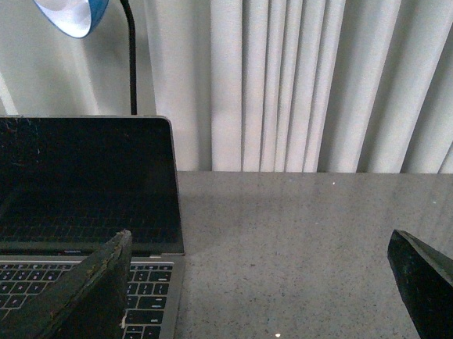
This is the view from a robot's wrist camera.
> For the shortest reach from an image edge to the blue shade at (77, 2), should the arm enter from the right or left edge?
left
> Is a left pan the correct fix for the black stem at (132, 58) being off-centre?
yes
